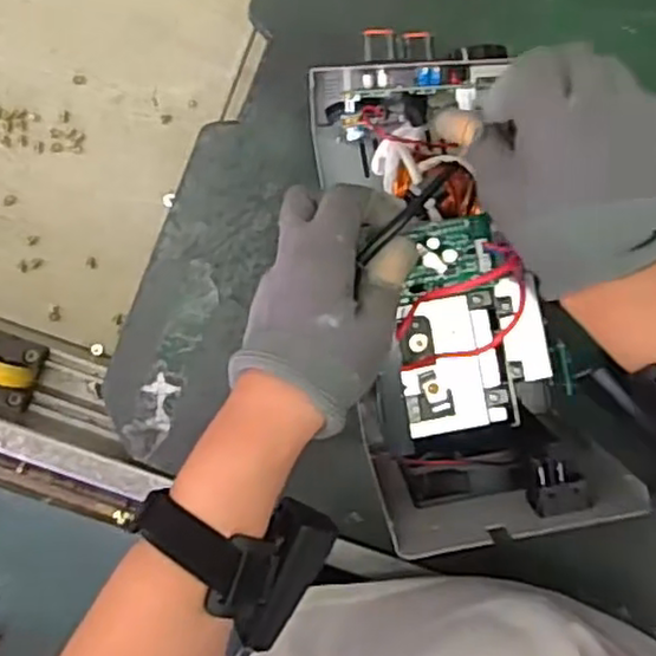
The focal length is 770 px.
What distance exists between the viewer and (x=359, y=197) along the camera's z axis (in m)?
0.40

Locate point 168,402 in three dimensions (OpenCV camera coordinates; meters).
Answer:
(-0.118, 0.050, 0.590)

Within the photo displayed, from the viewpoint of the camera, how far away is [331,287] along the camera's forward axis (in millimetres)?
381

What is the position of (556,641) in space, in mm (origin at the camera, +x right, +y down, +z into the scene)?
(123, 162, 431)

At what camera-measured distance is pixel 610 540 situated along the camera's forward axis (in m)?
0.67

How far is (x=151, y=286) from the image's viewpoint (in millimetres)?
580

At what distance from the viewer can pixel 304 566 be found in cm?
41.6

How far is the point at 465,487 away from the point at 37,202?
1.411ft

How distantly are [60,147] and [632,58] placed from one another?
477 mm

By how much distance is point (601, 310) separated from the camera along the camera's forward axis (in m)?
0.38

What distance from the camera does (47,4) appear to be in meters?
0.64

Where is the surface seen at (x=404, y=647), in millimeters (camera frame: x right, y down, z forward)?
(45, 178, 468)

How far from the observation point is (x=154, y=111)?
2.133ft

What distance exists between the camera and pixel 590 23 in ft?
1.82

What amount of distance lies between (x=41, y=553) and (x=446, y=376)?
354 mm
